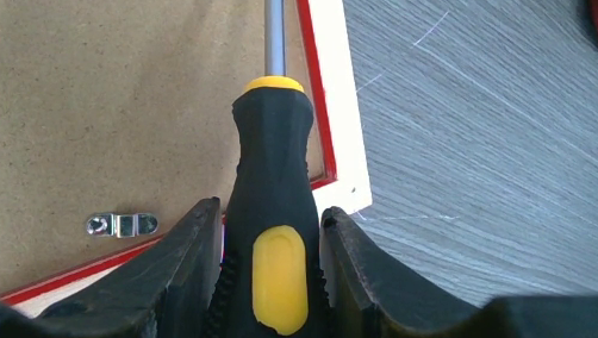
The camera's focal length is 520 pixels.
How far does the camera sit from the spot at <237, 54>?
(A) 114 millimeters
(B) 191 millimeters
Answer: B
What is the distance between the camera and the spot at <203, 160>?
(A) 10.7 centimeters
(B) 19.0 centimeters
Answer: B
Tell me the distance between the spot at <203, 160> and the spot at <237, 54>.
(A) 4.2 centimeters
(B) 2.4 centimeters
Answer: A
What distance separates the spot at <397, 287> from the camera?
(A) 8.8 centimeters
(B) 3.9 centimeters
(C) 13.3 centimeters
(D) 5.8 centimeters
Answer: A
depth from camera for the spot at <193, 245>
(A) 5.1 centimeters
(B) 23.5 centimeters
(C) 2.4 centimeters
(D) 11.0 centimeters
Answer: D
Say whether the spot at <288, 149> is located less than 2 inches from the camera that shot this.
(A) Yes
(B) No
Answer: B
